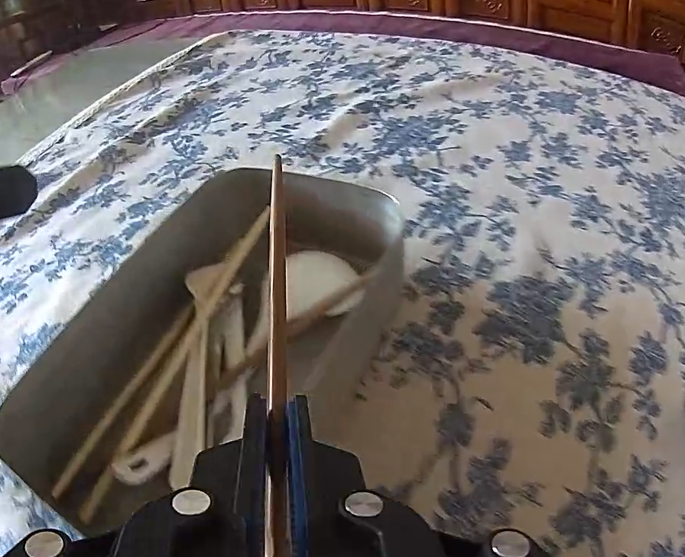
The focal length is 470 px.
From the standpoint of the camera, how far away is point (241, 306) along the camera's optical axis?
0.804 ft

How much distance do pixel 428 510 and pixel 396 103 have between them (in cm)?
37.2

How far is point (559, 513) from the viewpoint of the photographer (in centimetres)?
17.1

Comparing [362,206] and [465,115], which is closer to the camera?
[362,206]

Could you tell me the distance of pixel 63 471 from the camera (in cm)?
18.7

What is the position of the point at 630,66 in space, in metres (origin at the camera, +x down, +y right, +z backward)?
(-0.461, 0.648, -0.818)

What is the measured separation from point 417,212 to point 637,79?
816 mm

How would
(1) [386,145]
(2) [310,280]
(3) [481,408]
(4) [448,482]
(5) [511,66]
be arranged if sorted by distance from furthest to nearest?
(5) [511,66], (1) [386,145], (2) [310,280], (3) [481,408], (4) [448,482]

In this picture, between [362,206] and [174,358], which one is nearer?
[174,358]

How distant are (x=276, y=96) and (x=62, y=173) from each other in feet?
0.799

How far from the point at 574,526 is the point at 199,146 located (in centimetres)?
40.9

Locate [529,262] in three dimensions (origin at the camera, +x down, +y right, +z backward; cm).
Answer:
(-1.0, 11.6, -27.7)

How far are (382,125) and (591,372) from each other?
11.15 inches

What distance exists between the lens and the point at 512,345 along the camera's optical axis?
234mm

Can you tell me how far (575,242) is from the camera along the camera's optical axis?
0.287m

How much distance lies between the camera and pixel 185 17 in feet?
4.607

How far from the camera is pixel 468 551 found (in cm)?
7.2

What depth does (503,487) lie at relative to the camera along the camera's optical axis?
0.600 feet

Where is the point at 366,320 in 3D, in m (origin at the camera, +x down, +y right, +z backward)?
(0.018, 0.011, -0.204)

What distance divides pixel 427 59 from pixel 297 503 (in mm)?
561

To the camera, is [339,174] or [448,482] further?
[339,174]

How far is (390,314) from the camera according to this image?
247mm

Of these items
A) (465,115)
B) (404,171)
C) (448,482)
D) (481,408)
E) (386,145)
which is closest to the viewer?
(448,482)
